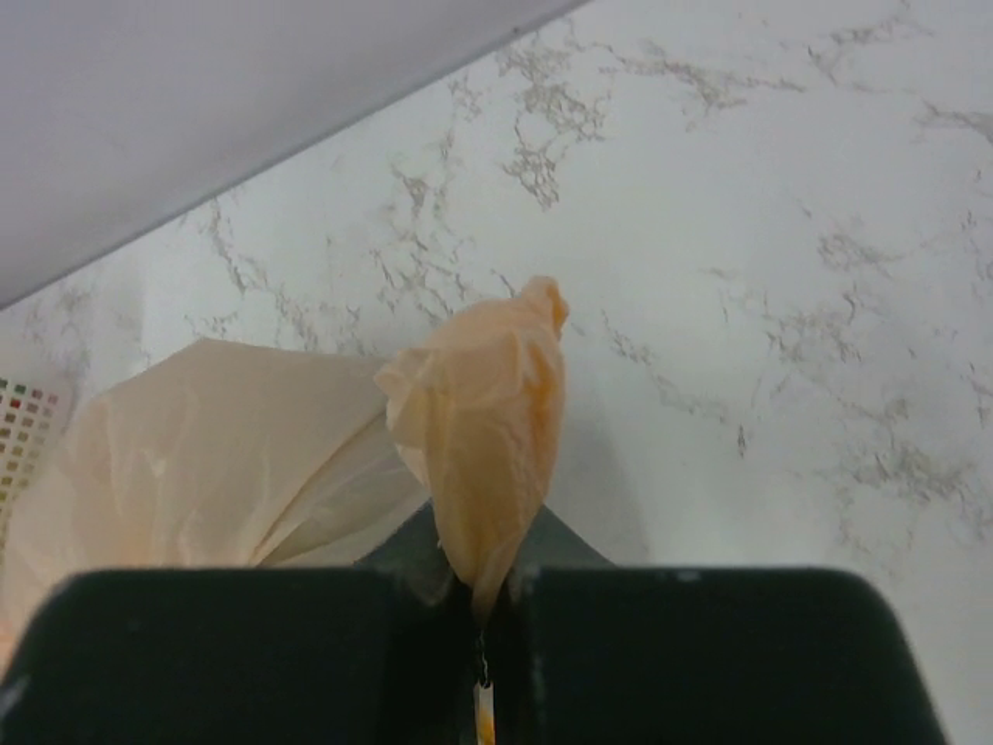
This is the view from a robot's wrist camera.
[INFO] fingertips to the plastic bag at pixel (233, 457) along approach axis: 1.6 in
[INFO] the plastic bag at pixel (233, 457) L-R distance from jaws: left 3.7 in
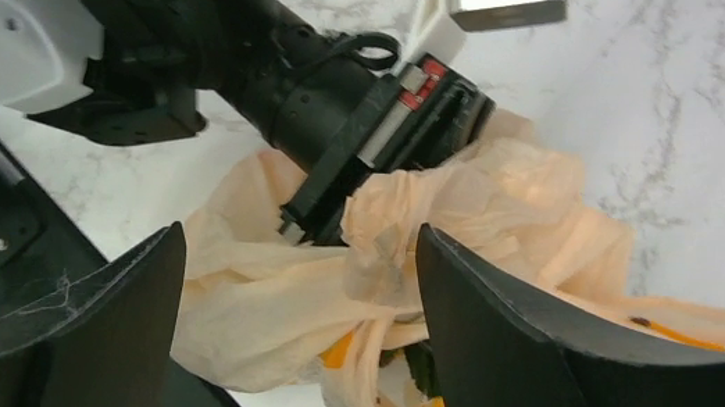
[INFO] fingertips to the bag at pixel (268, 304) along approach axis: 0.9 in
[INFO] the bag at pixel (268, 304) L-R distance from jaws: left 0.5 in
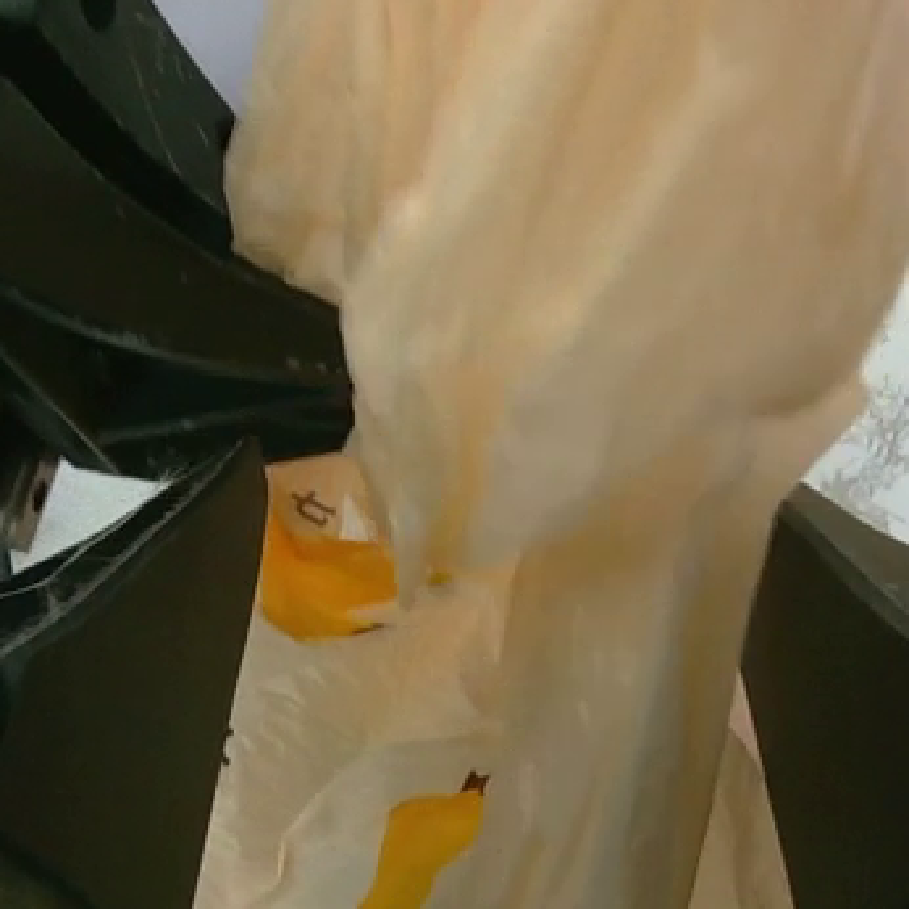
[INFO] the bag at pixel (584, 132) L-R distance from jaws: right 0.4 in
